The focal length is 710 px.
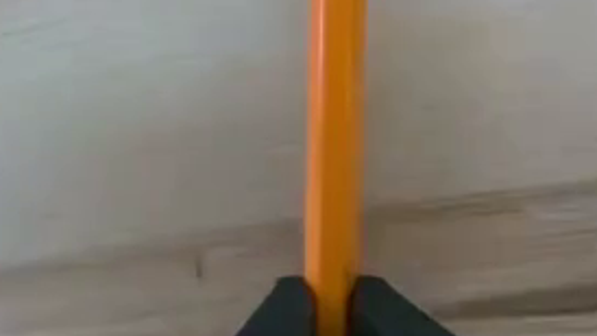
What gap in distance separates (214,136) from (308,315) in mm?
37

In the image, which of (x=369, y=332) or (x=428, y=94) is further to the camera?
(x=428, y=94)

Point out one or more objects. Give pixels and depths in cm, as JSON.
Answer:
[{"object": "orange pencil", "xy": [336, 90], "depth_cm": 9.9}]

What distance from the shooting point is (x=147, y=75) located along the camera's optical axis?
0.113 meters

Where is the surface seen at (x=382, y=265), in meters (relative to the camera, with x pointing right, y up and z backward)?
(0.014, -0.016, -0.116)

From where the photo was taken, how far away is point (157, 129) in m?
0.115

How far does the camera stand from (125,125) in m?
0.115

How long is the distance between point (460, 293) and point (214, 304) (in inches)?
1.62

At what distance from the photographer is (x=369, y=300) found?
0.316 feet

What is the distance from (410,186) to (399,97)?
0.014m

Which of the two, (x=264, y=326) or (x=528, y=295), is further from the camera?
(x=528, y=295)

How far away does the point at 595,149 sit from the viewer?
0.359 ft

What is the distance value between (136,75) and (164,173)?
1.6cm

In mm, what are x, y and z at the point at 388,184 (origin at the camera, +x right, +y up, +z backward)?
(14, -3, -114)

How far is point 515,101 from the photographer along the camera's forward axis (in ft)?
0.358

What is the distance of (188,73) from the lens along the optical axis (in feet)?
0.370

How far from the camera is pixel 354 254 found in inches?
4.05
